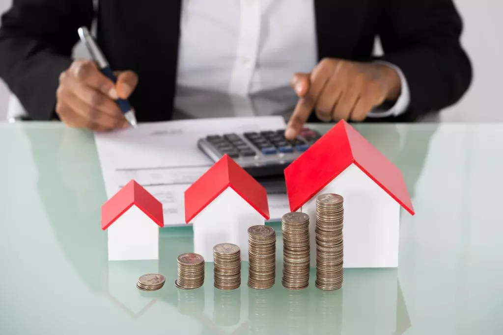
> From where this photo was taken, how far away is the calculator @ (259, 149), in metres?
roughly 0.991 metres
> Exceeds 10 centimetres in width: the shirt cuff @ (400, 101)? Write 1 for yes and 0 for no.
0
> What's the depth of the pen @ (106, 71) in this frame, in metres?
roughly 1.130 metres
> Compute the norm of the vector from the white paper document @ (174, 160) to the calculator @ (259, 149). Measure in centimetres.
roughly 9.9 centimetres
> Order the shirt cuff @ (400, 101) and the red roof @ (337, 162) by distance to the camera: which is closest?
the red roof
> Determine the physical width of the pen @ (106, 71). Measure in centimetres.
roughly 1.2 centimetres
